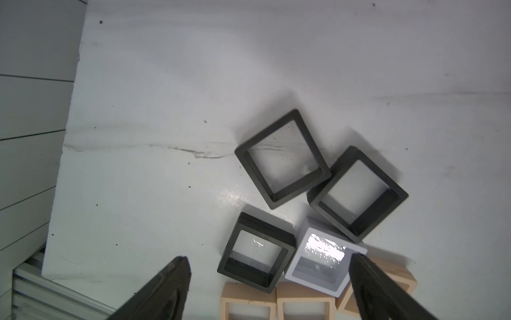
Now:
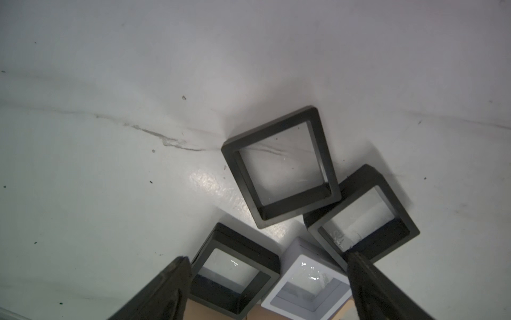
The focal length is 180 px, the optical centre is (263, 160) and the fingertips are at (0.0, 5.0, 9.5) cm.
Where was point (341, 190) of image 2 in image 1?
[331, 169]
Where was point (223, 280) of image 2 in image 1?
[252, 262]
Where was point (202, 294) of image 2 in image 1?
[236, 271]
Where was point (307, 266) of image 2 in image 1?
[318, 239]
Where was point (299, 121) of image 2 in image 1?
[286, 122]
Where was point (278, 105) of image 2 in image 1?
[271, 113]
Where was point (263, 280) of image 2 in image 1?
[283, 255]
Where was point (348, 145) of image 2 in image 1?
[333, 133]
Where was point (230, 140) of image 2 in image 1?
[239, 145]
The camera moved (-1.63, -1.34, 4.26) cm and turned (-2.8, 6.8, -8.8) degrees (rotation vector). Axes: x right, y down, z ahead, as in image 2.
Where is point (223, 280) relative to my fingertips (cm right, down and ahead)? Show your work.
In image 1: (252, 262)
Lens distortion: small
Corrected for the turn = (252, 262) rotated by (2.8, -6.8, 8.8) degrees = (216, 248)
Disparity in y = 248 - 280 = -32 px
Pixels from centre = 248 - 160 = 88 px
Depth = (focal length * move down - pixels from centre * move ahead) / disparity = (180 * (-1.34) - 88 * 4.26) / (-32) = (-241.2 - 374.88) / (-32) = -616.08 / (-32) = 19.3 cm
Right of the camera ~ -4.3 cm
Down from the camera ~ 12.2 cm
From the fingertips = (right, down, depth) - fingertips = (-4.3, 12.2, 19.3) - (0.0, 5.0, 9.5) = (-4.3, 7.2, 9.8) cm
Between the fingers? no
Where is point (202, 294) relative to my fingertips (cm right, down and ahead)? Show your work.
In image 1: (236, 271)
Lens distortion: small
Corrected for the turn = (236, 271) rotated by (2.8, -6.8, 8.8) degrees = (199, 255)
Disparity in y = 255 - 294 = -39 px
Pixels from centre = 255 - 160 = 95 px
Depth = (focal length * move down - pixels from centre * move ahead) / disparity = (180 * (-1.34) - 95 * 4.26) / (-39) = (-241.2 - 404.7) / (-39) = -645.9 / (-39) = 16.6 cm
Right of the camera ~ -5.7 cm
Down from the camera ~ 11.6 cm
From the fingertips = (right, down, depth) - fingertips = (-5.7, 11.6, 16.6) - (0.0, 5.0, 9.5) = (-5.7, 6.6, 7.1) cm
Between the fingers? no
